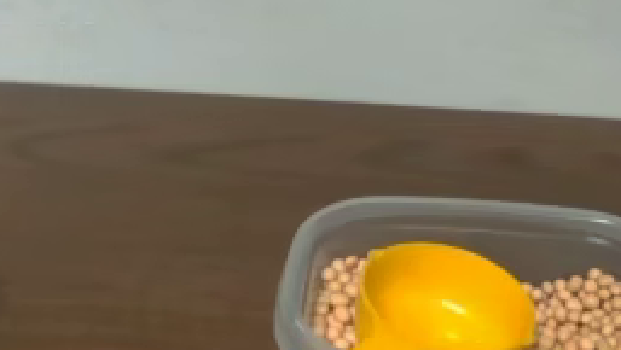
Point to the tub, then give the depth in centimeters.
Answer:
[607,327], 30.1 centimeters

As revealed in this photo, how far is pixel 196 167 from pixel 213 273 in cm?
12.1

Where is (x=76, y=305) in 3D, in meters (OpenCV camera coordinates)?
(-0.113, 0.064, 0.394)

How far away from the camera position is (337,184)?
1.650 ft

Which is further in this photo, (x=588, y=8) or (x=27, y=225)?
(x=588, y=8)

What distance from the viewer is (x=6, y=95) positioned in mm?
618

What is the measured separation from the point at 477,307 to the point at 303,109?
340 millimetres

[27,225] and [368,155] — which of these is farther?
[368,155]

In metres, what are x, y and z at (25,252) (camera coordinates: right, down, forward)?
(-0.150, 0.042, 0.435)

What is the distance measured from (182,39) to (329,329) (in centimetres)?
36.9

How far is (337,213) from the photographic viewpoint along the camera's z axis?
0.332 meters

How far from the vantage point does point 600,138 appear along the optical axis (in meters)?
0.570

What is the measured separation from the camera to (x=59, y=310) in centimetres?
39.0

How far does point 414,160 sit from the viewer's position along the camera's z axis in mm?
532

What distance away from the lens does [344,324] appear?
29.3cm

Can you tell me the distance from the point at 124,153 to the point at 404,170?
7.31 inches

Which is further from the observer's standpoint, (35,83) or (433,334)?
(35,83)

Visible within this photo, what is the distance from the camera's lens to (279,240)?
0.445 meters
